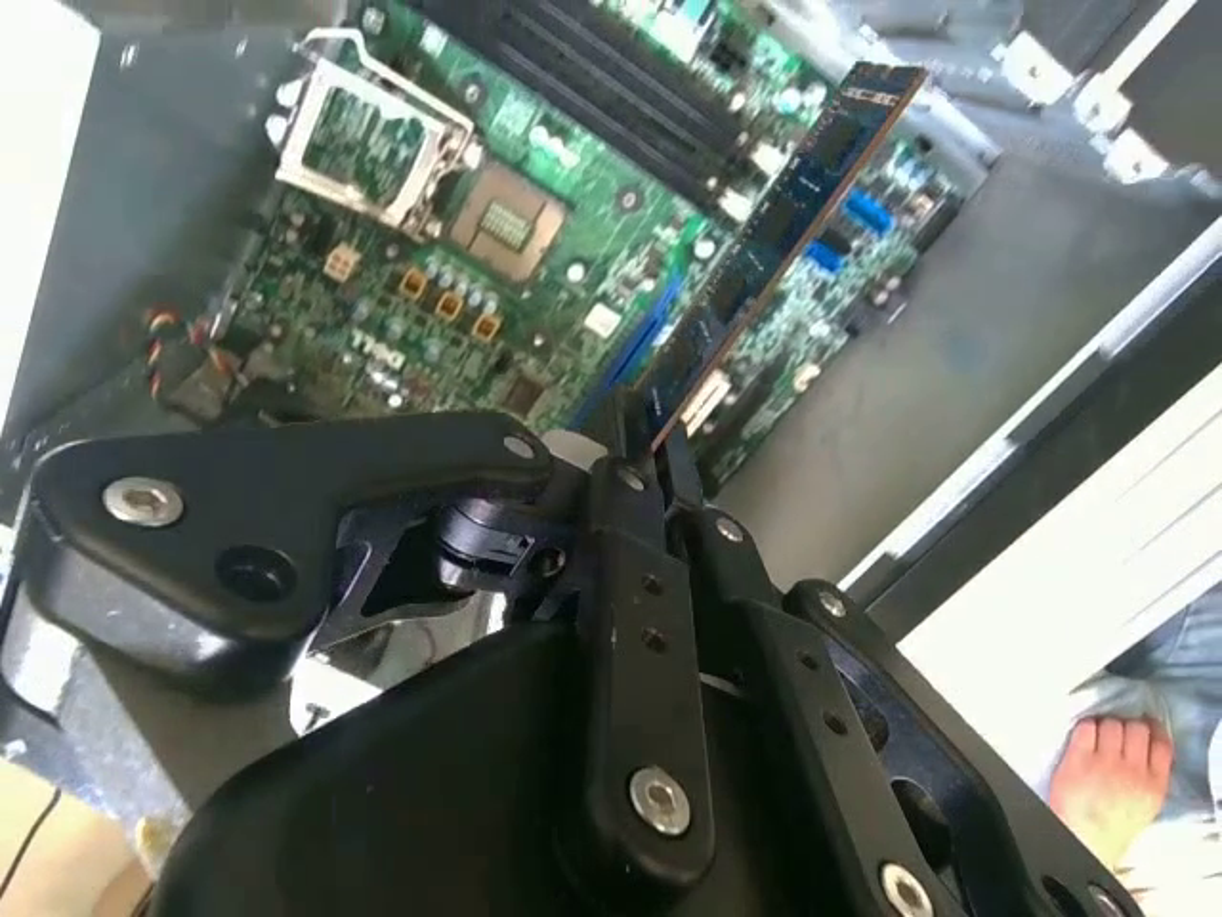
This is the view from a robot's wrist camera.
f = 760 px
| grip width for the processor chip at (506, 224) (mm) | 40 |
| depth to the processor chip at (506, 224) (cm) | 32 |
